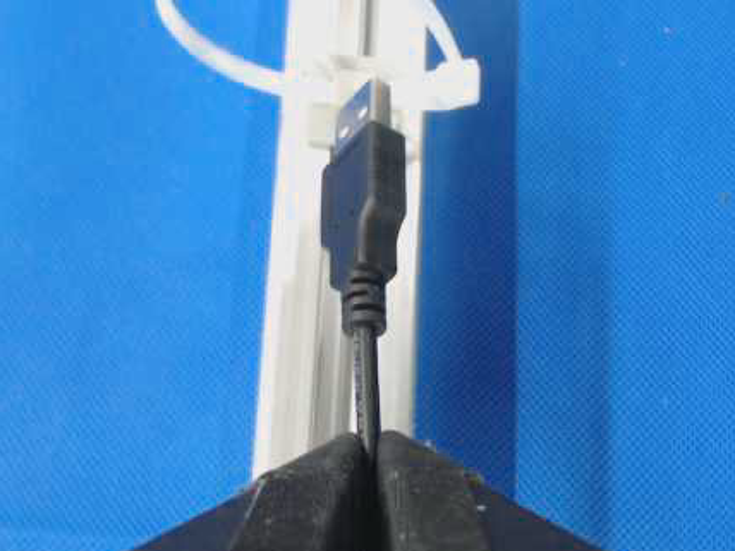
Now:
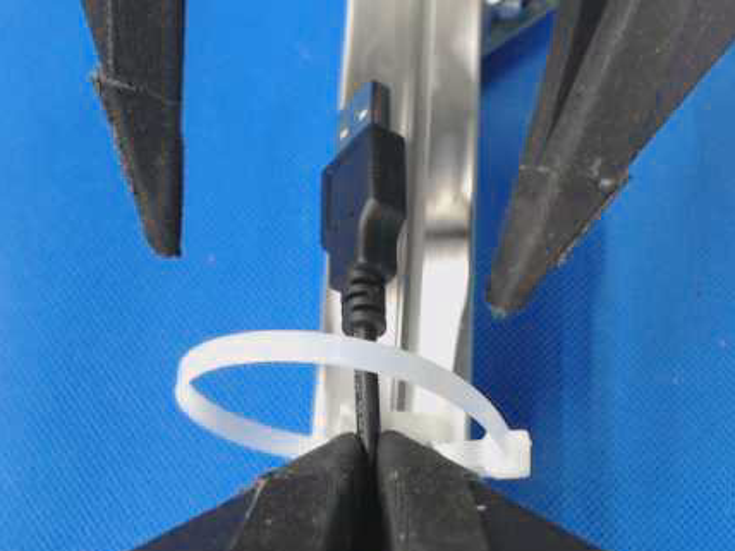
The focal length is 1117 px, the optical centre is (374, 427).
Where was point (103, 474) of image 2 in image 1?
[98, 148]
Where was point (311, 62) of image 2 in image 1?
out of view
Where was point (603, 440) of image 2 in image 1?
[555, 115]
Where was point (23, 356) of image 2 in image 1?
[21, 48]
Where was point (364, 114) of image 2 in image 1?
moved
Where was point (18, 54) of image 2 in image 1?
out of view
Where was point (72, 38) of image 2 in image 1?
out of view
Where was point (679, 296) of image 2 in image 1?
out of view
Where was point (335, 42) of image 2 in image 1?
out of view
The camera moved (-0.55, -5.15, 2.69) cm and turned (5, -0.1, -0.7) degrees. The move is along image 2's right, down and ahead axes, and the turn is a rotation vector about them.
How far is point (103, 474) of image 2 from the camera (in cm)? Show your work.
In image 1: (98, 148)
Lens distortion: small
With the camera's turn undone = (98, 148) rotated by (-5, 0.1, 0.7) degrees = (108, 246)
Disparity in y = 246 - 474 = -228 px
Pixels from centre = 246 - 427 = -181 px
Depth = (focal length * move down - pixels from centre * move ahead) / disparity = (1117 * (-5.15) - (-181) * 2.69) / (-228) = (-5752.55 - (-486.89)) / (-228) = -5265.66 / (-228) = 23.1 cm
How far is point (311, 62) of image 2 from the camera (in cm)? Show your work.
In image 1: out of view, so can't triangulate
Depth by eye: about 27.6 cm
